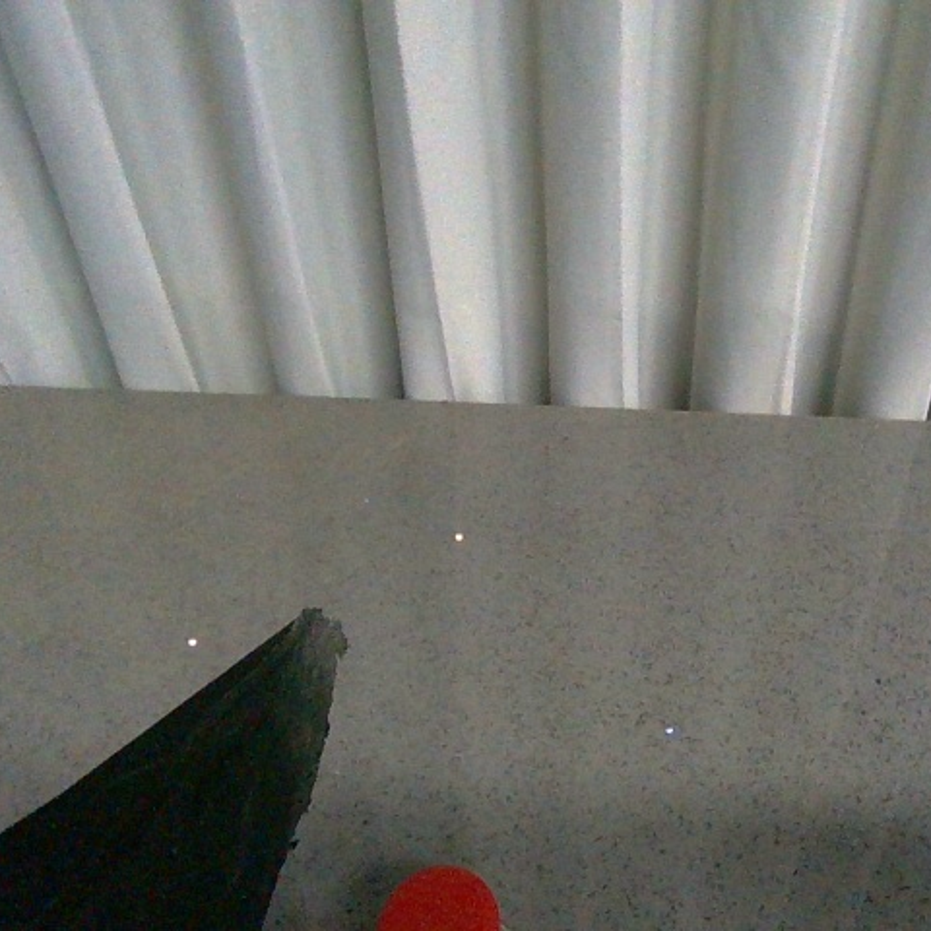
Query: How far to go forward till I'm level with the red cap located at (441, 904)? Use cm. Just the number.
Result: 6.4
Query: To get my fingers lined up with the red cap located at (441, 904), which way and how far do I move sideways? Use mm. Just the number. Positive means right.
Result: -50
